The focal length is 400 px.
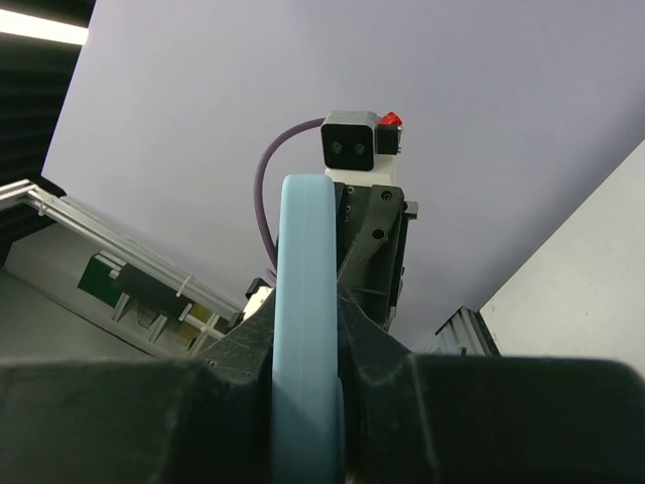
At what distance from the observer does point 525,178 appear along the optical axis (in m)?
0.737

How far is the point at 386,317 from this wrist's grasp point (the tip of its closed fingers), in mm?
154

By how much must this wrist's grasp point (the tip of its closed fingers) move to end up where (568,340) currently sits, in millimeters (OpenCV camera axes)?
(357, 123, 411)

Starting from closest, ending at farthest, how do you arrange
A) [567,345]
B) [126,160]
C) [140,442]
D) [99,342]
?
[140,442]
[567,345]
[126,160]
[99,342]

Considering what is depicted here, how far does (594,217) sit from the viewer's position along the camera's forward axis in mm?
651

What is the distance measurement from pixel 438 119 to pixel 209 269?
56.4cm

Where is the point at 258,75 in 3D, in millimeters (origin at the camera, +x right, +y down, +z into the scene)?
(-112, -299, 714)

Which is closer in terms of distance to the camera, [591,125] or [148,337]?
[591,125]

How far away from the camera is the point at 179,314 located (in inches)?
41.13

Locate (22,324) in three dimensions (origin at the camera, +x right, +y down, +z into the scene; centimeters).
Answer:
(-243.6, 68.3, 320.7)

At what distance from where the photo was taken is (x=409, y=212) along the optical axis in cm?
29.9

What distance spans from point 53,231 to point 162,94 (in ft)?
11.750

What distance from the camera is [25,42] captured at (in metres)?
2.508

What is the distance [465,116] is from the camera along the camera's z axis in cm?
70.7

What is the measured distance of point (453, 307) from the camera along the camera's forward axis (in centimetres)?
85.4

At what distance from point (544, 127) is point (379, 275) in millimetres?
595

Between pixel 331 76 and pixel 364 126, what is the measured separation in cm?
45.4

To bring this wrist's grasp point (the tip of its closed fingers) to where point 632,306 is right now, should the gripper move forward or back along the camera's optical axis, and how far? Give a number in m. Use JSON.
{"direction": "forward", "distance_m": 0.352}

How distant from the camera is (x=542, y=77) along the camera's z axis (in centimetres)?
67.1

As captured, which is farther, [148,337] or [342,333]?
[148,337]

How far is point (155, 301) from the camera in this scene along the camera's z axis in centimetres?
104.0

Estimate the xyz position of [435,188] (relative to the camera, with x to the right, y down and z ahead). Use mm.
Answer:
(222, -101, 761)

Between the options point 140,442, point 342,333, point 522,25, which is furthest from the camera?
point 522,25

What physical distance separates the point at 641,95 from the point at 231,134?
72.3 cm

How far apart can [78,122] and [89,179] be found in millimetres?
116

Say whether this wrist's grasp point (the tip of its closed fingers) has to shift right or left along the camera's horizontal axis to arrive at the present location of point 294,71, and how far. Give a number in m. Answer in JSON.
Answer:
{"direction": "left", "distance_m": 0.043}
